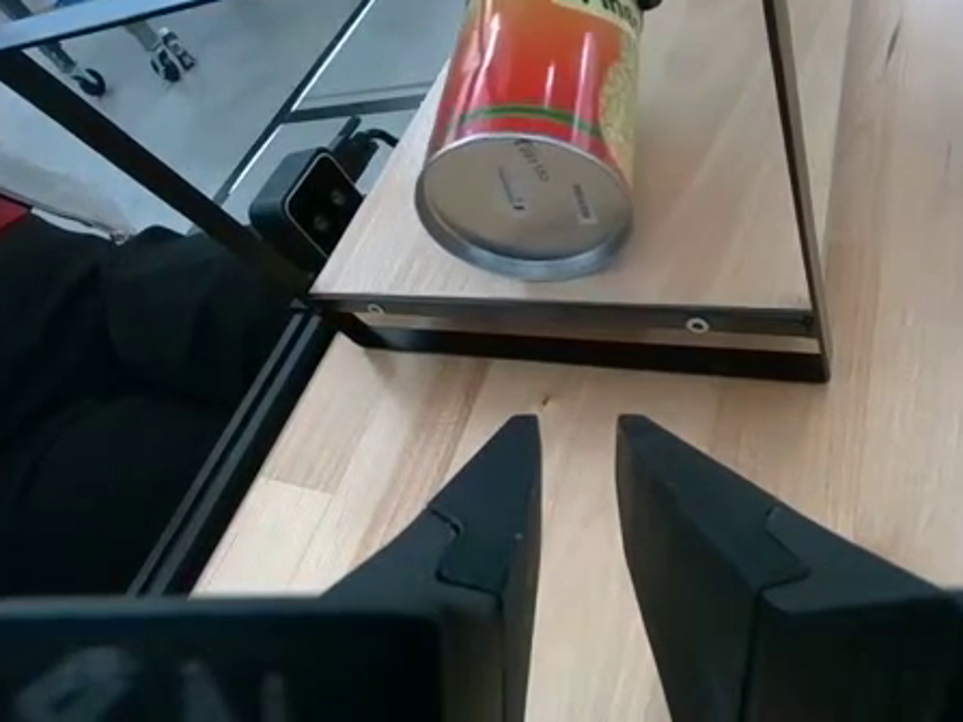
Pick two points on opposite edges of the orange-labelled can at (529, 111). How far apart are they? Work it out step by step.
Real size ≈ 6.3 cm
Edge pixels: (440, 107), (633, 116)
Size in pixels = √((633 − 440)² + (116 − 107)²) = 193 px
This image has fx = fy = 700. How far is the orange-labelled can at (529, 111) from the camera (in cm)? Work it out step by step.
Distance = focal length × real size ÷ size in pixels = 700 × 6.3 ÷ 193 = 22.8 cm
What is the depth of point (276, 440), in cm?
32.4
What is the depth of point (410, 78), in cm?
219.8
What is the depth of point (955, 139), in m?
0.276
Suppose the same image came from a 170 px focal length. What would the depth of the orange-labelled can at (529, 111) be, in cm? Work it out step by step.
Distance = focal length × real size ÷ size in pixels = 170 × 6.3 ÷ 193 = 5.5 cm
